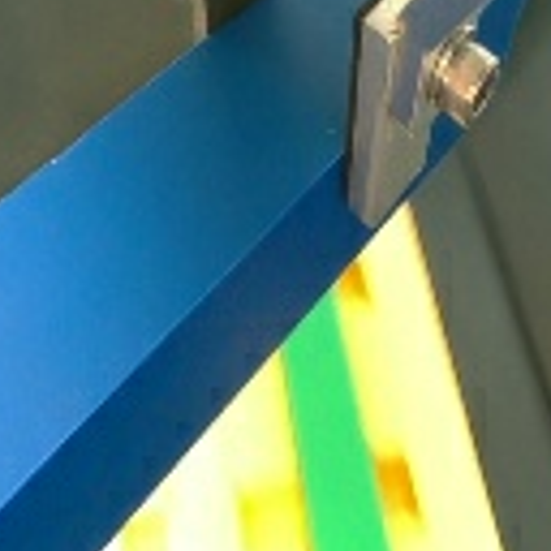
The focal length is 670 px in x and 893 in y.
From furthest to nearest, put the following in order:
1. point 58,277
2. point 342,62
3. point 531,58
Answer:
point 531,58
point 342,62
point 58,277

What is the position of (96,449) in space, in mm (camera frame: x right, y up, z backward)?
(-28, -20, -104)

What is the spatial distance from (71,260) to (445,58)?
0.07 m

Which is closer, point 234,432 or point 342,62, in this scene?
point 342,62

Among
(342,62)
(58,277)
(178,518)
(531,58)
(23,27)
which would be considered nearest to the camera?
(58,277)

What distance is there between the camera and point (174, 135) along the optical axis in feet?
0.42

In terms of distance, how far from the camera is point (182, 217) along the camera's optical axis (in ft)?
0.39

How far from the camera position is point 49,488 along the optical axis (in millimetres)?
98

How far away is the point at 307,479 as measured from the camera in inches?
13.44

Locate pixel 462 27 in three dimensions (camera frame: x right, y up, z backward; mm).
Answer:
(31, 31, -109)

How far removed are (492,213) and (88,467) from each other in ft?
1.45

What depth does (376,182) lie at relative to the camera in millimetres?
123

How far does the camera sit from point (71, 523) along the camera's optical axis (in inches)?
4.21

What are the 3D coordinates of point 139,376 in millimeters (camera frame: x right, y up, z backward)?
(-21, -12, -105)

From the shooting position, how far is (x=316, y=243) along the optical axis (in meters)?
0.13

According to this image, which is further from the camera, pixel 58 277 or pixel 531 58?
pixel 531 58

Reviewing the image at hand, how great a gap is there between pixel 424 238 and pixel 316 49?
1.227 feet

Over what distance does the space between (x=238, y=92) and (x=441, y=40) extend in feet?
0.14

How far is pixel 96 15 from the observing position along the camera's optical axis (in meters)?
0.45

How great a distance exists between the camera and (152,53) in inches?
18.40

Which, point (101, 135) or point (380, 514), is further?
point (380, 514)

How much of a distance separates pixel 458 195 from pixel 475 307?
0.07m

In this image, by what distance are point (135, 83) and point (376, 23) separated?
1.311ft
